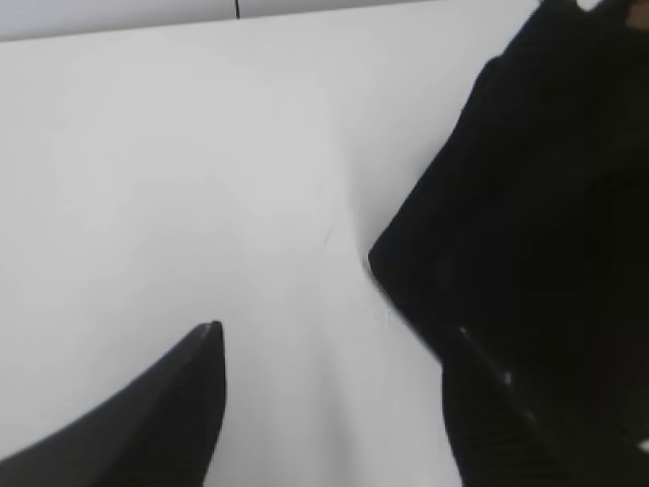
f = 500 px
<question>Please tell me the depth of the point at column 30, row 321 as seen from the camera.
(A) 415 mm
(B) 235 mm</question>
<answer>(B) 235 mm</answer>
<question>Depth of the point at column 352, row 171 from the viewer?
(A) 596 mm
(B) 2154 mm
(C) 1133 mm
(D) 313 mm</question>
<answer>(D) 313 mm</answer>
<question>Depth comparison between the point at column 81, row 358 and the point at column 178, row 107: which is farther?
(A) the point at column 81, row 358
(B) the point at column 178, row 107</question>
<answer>(B) the point at column 178, row 107</answer>
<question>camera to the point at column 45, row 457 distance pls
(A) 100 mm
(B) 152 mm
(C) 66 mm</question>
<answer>(C) 66 mm</answer>
